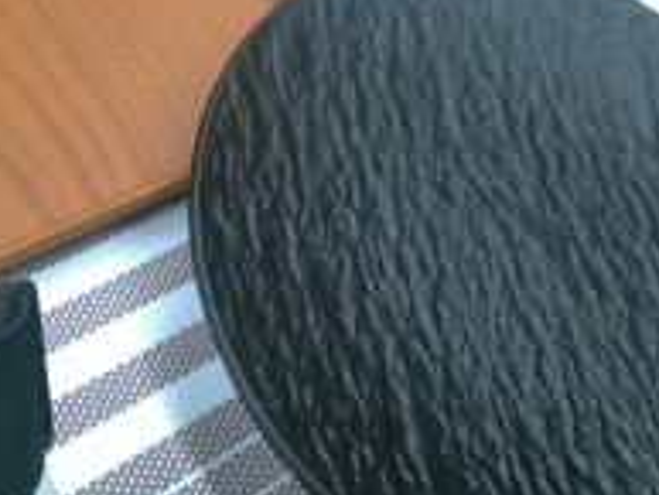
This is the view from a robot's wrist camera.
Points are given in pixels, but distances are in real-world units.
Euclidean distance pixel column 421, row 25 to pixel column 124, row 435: 15.3 cm.
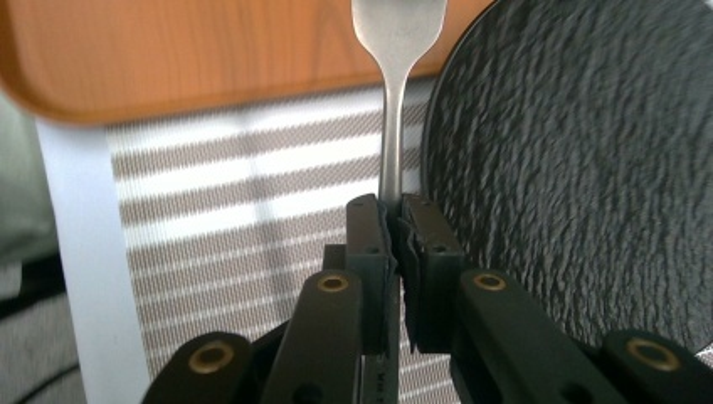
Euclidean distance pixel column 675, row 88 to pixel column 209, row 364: 26.1 cm.
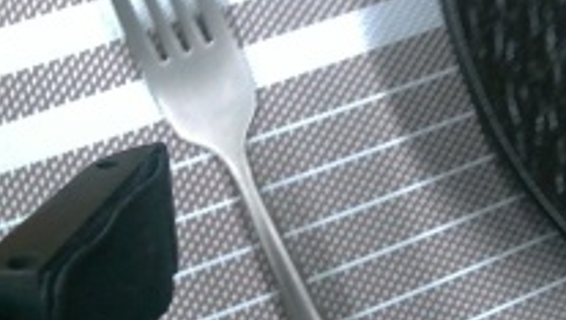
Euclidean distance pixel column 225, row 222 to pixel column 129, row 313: 7.0 cm.
